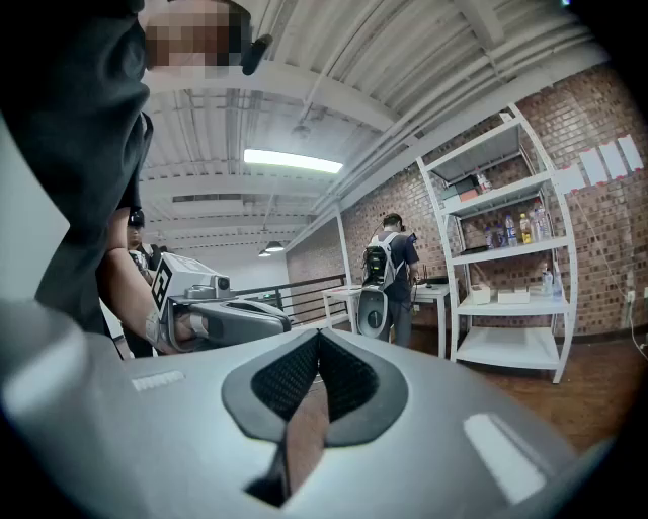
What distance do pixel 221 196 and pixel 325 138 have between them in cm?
206.4

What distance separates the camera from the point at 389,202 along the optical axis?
2.163m

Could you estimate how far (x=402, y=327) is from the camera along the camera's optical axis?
4.037ft

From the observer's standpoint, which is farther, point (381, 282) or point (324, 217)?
point (324, 217)

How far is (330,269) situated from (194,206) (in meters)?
3.253

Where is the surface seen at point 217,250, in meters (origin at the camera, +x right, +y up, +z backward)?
(-3.514, 0.179, -4.512)

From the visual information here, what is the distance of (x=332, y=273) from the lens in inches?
151.22

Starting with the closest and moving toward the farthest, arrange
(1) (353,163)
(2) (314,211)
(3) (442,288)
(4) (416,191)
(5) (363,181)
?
(3) (442,288) → (4) (416,191) → (1) (353,163) → (5) (363,181) → (2) (314,211)

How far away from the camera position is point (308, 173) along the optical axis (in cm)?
259.5

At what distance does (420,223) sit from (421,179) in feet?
1.865

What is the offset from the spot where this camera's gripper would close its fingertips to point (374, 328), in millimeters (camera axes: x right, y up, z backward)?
(470, -601, -1158)

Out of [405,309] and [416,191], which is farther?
[416,191]

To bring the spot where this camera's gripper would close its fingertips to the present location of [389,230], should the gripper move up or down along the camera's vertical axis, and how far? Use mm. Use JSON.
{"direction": "up", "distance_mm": 294}

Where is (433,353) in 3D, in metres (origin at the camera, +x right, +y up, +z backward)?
(1.188, -1.037, -1.261)

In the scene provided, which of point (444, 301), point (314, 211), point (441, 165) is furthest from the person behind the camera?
point (314, 211)

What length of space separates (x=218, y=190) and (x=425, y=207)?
118.45 inches

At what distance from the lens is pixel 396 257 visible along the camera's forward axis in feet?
4.017

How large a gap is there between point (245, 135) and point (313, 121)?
840 mm

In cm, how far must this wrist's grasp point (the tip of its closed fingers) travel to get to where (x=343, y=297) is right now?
205.8

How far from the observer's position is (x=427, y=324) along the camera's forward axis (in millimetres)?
1727

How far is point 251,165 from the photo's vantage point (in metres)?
2.061

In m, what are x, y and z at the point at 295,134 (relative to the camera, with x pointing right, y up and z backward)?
(-0.259, 1.147, -1.206)

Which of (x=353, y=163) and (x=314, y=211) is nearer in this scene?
(x=353, y=163)

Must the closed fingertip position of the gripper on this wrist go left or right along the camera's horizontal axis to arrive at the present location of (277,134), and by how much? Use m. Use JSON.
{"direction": "left", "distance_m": 0.583}

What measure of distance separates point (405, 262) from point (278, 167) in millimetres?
2328

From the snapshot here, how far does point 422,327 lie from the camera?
1.789 metres

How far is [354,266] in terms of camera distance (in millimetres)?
3014
